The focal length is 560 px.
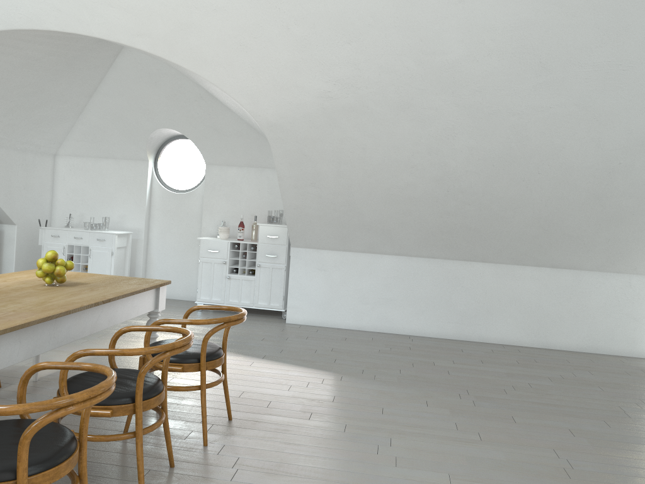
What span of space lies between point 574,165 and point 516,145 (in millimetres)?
582

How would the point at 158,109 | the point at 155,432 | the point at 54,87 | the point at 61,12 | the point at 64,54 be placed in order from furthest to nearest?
the point at 158,109 → the point at 54,87 → the point at 64,54 → the point at 61,12 → the point at 155,432

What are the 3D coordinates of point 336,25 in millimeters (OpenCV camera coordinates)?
(99, -1455, 4071)

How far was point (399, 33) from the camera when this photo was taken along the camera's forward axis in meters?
4.05

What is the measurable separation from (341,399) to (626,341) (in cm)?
383

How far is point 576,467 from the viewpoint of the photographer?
10.5ft

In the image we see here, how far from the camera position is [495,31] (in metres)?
3.93

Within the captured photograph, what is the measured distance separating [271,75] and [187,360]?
244 cm

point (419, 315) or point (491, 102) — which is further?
point (419, 315)

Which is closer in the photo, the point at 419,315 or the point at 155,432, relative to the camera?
the point at 155,432

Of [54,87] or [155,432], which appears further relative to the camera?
[54,87]

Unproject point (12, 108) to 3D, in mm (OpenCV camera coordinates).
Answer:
(-3488, -1317, 6277)

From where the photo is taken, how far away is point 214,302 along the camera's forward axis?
6.97 meters

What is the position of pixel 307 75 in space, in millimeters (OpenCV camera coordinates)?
(-119, -1199, 4486)

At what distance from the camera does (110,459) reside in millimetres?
2901

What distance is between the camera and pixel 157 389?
8.62ft

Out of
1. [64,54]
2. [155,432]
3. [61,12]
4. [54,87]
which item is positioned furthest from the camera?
[54,87]

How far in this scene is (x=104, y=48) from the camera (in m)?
6.05

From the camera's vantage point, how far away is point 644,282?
613cm

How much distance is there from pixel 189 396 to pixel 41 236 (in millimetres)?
4387

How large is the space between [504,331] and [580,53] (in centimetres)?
338

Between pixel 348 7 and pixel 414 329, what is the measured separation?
3.84 metres

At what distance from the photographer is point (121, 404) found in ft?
8.07
